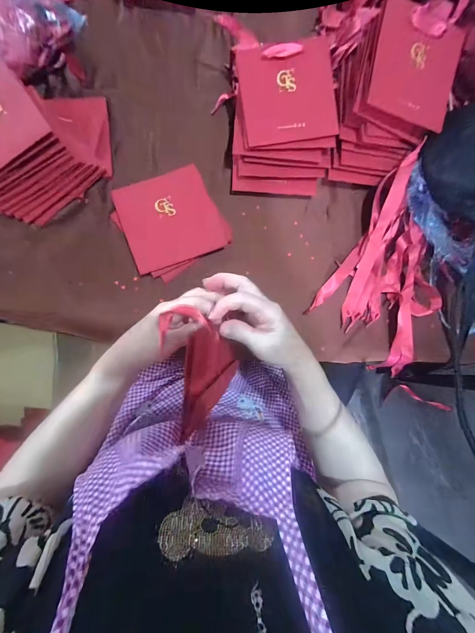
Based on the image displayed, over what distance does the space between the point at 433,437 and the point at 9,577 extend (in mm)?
1067

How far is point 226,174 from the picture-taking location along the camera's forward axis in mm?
462

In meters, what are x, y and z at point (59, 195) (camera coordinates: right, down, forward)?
(-0.270, -0.183, 0.415)

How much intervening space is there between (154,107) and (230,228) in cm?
25.5

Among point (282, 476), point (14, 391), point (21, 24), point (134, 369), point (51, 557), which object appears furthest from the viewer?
point (14, 391)

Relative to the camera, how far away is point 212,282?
0.324 m

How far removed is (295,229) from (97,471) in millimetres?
426

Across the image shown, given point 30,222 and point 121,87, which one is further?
point 121,87

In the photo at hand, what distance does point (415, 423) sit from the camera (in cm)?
90.9

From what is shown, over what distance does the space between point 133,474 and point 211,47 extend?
2.177 ft

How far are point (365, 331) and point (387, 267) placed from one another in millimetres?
117

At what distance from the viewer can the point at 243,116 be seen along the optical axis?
0.417 metres

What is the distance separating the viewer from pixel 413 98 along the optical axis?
1.341 ft

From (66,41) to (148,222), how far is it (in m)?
0.335

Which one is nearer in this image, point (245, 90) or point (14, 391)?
point (245, 90)

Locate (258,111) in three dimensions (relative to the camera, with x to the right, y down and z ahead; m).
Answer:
(0.032, -0.310, 0.414)

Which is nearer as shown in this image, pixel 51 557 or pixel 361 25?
pixel 51 557

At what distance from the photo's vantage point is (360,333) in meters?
0.459

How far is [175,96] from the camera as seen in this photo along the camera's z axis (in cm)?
47.5

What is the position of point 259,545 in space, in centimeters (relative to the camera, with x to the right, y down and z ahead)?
(1.8, 18.0, 21.5)

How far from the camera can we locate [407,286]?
0.447 m

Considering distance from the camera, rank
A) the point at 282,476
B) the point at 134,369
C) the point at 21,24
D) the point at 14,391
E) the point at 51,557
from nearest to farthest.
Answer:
1. the point at 51,557
2. the point at 282,476
3. the point at 134,369
4. the point at 21,24
5. the point at 14,391

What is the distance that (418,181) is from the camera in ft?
1.467
